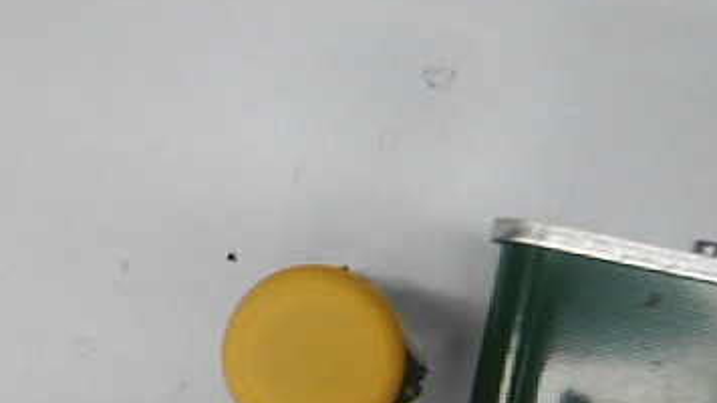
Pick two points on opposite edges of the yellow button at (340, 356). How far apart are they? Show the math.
Real size ≈ 3.8 cm
Opposite edges: (222, 356), (405, 356)
Apparent size = 405 - 222 = 183 px
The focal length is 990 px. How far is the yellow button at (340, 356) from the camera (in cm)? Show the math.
Distance from the camera = focal length × real size / apparent size = 990 × 3.8 / 183 = 20.6 cm
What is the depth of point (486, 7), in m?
0.282
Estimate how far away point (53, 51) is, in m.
0.285
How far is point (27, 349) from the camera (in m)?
0.282
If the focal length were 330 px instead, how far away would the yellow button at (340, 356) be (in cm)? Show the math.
Distance from the camera = focal length × real size / apparent size = 330 × 3.8 / 183 = 6.9 cm
